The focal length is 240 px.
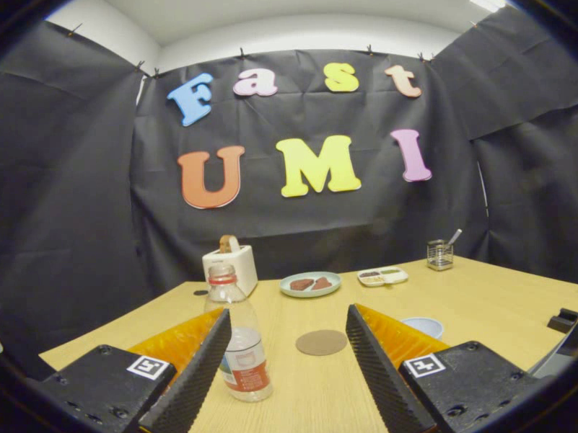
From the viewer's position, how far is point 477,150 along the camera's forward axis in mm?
958

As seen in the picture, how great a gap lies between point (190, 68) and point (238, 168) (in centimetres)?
86.3

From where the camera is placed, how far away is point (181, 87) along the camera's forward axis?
103.3 centimetres

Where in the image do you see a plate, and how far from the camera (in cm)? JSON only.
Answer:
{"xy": [310, 284], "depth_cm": 71.2}

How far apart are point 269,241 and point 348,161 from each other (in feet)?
1.724

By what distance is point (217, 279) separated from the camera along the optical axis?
0.227 metres

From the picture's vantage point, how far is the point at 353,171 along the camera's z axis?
3.245ft

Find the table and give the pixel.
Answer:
(490, 297)

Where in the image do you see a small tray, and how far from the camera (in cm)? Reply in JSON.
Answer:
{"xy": [382, 276], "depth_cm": 69.4}

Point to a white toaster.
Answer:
(234, 263)

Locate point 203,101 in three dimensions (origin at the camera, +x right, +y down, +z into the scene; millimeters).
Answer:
(-442, -688, 1032)

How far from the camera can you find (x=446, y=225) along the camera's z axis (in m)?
0.962

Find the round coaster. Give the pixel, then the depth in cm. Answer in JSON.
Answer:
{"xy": [321, 342], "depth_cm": 38.2}

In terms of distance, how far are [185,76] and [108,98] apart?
1.587 ft

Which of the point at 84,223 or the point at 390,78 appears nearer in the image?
the point at 84,223

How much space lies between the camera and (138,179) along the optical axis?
0.947 m

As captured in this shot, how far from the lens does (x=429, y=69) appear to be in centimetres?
105.1

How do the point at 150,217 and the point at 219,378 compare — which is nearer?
the point at 219,378

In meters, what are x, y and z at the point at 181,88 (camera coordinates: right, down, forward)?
(-0.594, -0.817, 1.032)

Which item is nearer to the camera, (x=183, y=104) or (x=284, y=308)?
(x=284, y=308)

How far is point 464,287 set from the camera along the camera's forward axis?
0.488m

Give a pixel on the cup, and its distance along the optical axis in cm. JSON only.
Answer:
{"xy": [425, 326], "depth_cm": 25.5}

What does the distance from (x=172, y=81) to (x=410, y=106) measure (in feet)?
4.418
